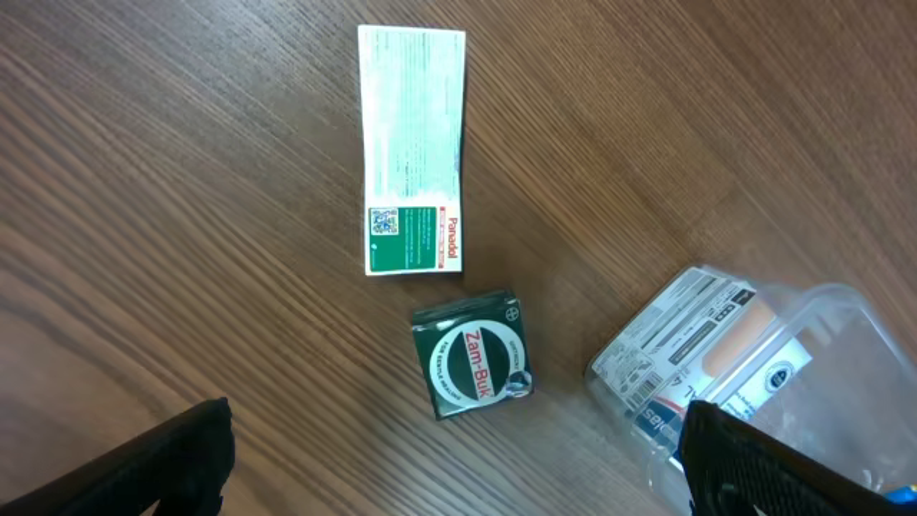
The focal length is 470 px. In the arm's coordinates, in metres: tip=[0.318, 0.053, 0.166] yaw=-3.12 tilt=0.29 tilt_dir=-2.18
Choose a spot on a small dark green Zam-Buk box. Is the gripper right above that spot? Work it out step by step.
Small dark green Zam-Buk box: at (469, 336)
Going straight down, the gripper lands at: (408, 258)
Offset right in the picture ≈ 0.033 m
Offset up in the picture ≈ -0.045 m
Picture right, in the arm's axes = (cos(yaw), sin(yaw)) = (cos(-3.12), sin(-3.12)) = (-1.000, -0.022)
Picture up, in the arm's axes = (-sin(yaw), cos(yaw)) = (0.022, -1.000)
Move = offset right × picture right + offset up × picture up = 0.033 × (-1.000, -0.022) + (-0.045) × (0.022, -1.000) = (-0.034, 0.044) m
Target = tip + move = (0.318, 0.053) + (-0.034, 0.044) = (0.284, 0.097) m
Length of the move = √((-0.034)² + 0.044²) = 0.056 m
Lined up (within 0.02 m)? 0.056 ≥ 0.02, so no
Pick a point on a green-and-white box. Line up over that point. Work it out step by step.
Green-and-white box: at (411, 58)
Going straight down, the gripper lands at: (408, 258)
Offset right in the picture ≈ 0.003 m
Offset up in the picture ≈ 0.098 m
Picture right, in the arm's axes = (cos(yaw), sin(yaw)) = (cos(-3.12), sin(-3.12)) = (-1.000, -0.022)
Picture up, in the arm's axes = (-sin(yaw), cos(yaw)) = (0.022, -1.000)
Move = offset right × picture right + offset up × picture up = 0.003 × (-1.000, -0.022) + 0.098 × (0.022, -1.000) = (-0.001, -0.098) m
Target = tip + move = (0.318, 0.053) + (-0.001, -0.098) = (0.317, -0.045) m
Length of the move = √((-0.001)² + (-0.098)²) = 0.098 m
Lined up to begin with (within 0.02 m)? 0.098 ≥ 0.02, so no
